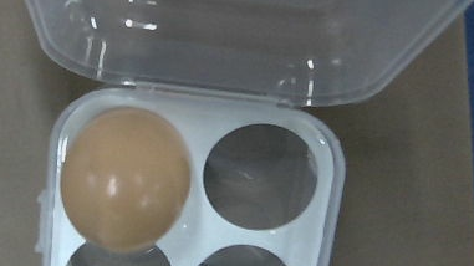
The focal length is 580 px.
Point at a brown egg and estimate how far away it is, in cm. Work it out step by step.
Position in the image: (123, 185)
Endpoints: (106, 248), (144, 110)
Apparent size = √((144 - 106)² + (248 - 110)²) = 143 px
True size ≈ 4.3 cm
Depth = focal length · true size / apparent size = 580 · 4.3 / 143 = 17.4 cm
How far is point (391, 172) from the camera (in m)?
0.238
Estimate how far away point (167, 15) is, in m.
0.219
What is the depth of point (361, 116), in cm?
23.2
